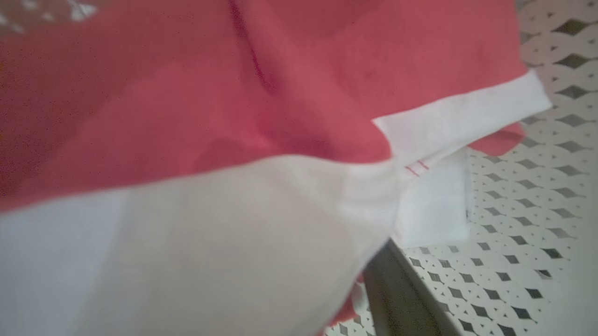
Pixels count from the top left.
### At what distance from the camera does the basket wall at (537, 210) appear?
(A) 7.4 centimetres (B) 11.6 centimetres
(B)

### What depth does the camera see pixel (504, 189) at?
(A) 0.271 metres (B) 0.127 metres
(B)

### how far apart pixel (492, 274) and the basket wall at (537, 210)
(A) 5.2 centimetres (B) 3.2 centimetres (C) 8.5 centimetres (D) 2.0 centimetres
(A)

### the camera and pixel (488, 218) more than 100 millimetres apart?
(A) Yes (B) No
(A)

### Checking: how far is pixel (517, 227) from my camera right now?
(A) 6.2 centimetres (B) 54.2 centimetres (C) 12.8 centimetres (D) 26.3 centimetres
(C)

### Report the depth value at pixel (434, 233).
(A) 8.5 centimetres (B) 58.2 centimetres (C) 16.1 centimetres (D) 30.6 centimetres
(C)

